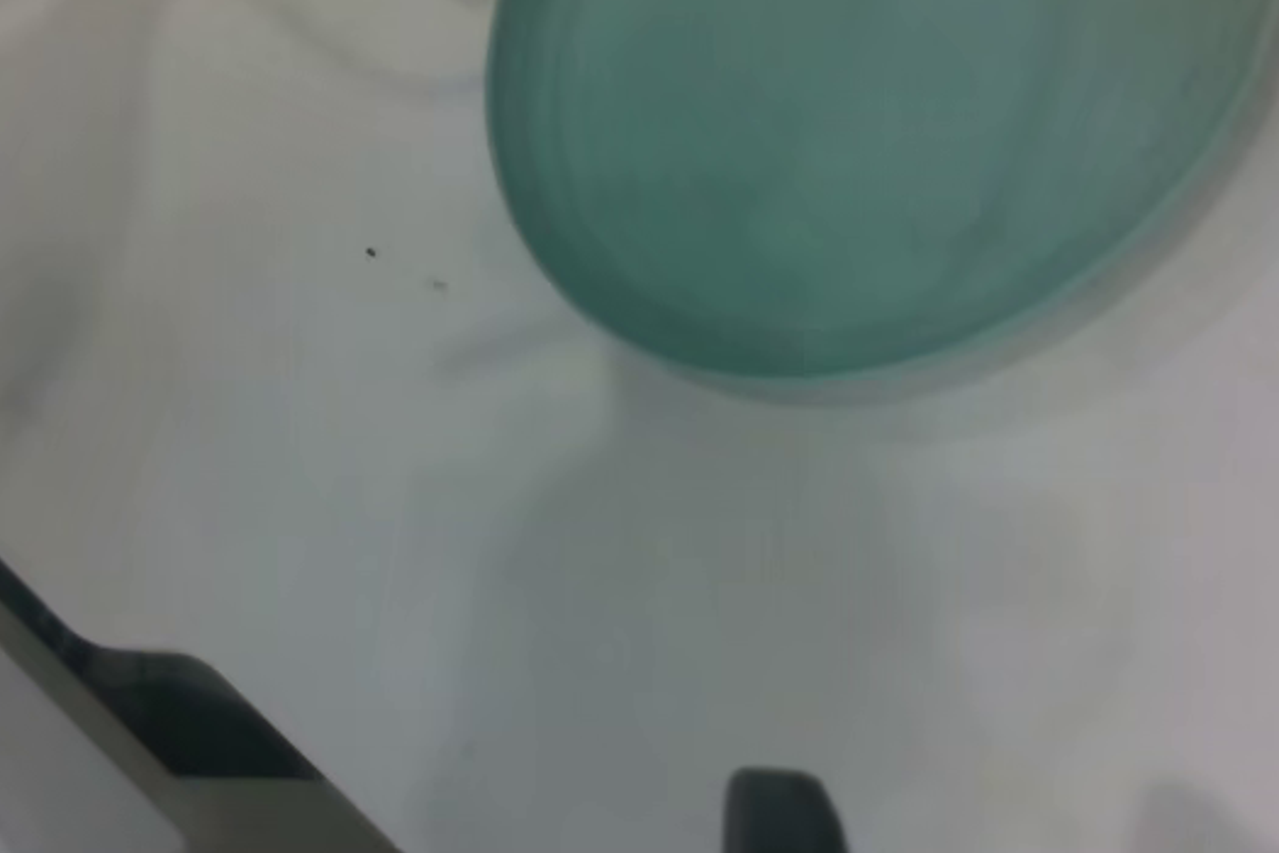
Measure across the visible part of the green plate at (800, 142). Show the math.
True span ~ 17.9 cm
Edge pixels: (493, 145), (1221, 145)
Span in pixels = 1221 - 493 = 728 px
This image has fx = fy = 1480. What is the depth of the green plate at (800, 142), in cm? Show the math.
Distance from the camera = focal length * true span / span in pixels = 1480 * 17.9 / 728 = 36.4 cm
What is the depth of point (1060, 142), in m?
0.349
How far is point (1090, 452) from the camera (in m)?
0.336
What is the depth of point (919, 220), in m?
0.361
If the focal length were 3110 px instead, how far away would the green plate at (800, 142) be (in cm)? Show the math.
Distance from the camera = focal length * true span / span in pixels = 3110 * 17.9 / 728 = 76.5 cm
